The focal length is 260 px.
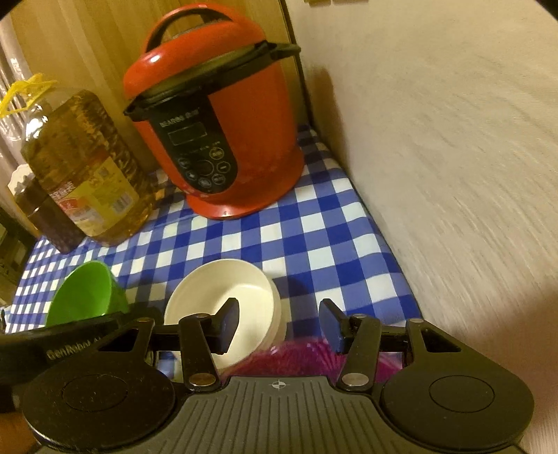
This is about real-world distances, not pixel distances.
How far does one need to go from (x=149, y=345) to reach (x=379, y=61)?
23.1cm

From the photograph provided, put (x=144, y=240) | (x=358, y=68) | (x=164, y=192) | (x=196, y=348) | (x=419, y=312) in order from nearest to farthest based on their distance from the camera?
(x=196, y=348) → (x=358, y=68) → (x=419, y=312) → (x=144, y=240) → (x=164, y=192)

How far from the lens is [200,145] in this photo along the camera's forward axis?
26.5 cm

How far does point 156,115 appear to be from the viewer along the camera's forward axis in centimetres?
23.5

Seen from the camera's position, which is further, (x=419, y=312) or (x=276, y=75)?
(x=276, y=75)

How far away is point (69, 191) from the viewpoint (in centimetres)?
30.3

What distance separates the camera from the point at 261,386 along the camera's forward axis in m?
0.055

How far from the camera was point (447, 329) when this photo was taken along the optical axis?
0.573 ft

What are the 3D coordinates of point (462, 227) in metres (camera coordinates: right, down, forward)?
(0.116, -0.009, 0.134)

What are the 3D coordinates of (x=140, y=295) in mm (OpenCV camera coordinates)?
(-194, 77, 328)

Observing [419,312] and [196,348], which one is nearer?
[196,348]

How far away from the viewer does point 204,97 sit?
22.6 cm

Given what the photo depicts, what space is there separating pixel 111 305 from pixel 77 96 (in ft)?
1.041

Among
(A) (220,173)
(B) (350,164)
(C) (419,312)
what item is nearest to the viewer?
(C) (419,312)

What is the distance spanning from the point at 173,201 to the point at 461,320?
459mm

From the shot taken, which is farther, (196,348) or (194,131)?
(194,131)

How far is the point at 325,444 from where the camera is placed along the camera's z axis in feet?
0.123

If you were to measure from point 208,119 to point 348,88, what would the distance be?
157 millimetres

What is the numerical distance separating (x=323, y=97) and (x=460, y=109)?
30.4cm

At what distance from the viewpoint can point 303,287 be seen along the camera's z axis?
0.277 metres

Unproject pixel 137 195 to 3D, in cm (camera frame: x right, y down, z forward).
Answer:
(-24.4, -7.9, 40.1)

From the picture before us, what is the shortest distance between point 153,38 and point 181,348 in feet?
1.287

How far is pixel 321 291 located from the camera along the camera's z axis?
0.879ft
